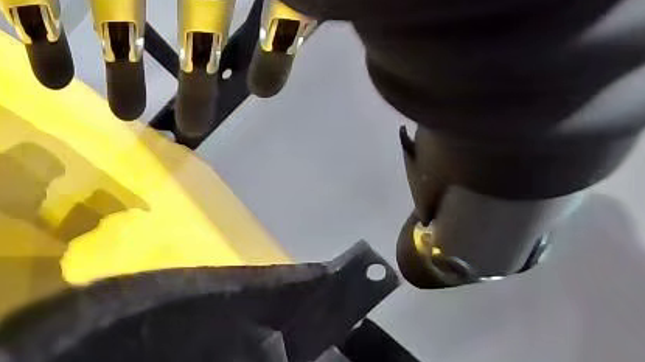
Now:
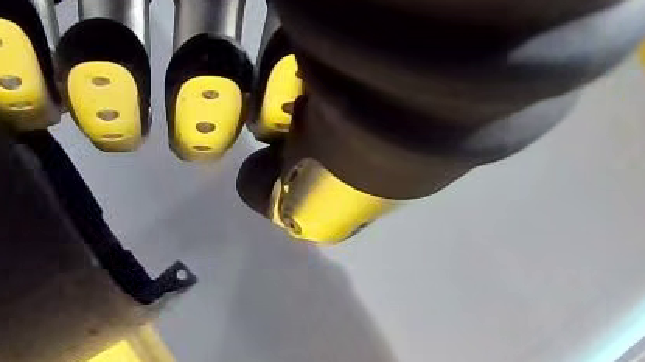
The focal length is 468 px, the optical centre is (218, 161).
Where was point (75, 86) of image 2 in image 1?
moved
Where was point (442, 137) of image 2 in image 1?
on the gripper
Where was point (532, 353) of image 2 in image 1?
out of view
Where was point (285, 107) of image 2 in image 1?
moved
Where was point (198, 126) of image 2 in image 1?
moved
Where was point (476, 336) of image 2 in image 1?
out of view
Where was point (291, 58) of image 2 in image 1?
moved
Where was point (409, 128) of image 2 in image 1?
on the gripper
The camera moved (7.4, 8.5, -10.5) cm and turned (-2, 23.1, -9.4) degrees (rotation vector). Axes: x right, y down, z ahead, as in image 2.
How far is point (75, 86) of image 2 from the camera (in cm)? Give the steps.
Match in image 1: it moved, so can't triangulate
Depth by eye ≈ 9.6 cm
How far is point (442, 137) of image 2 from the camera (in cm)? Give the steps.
Match in image 1: it moves with the camera, so can't triangulate
Depth by eye ≈ 6.6 cm
